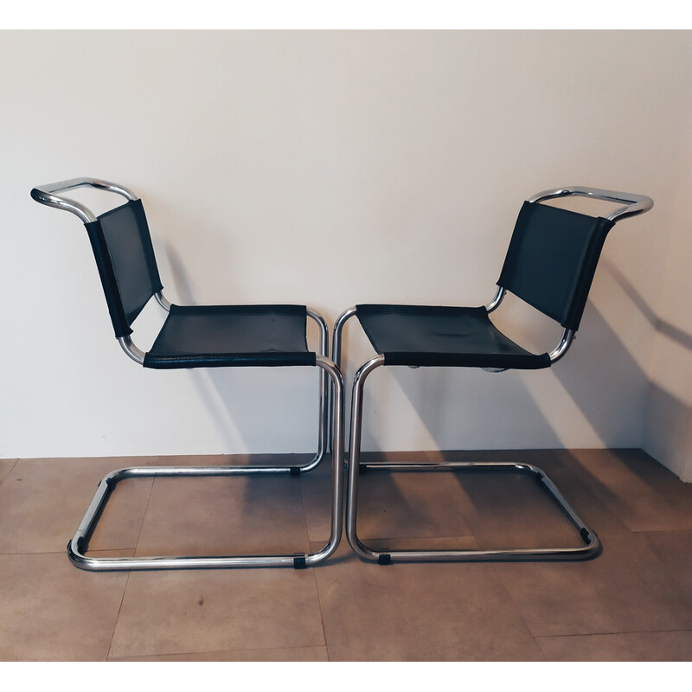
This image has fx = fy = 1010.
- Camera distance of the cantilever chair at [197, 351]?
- 219.3 cm
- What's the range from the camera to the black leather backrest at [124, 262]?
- 219.7 cm
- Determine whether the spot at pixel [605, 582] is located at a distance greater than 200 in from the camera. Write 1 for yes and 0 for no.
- 0
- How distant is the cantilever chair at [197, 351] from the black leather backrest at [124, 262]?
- 24.9 cm
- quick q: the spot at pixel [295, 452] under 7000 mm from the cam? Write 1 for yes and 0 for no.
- 1
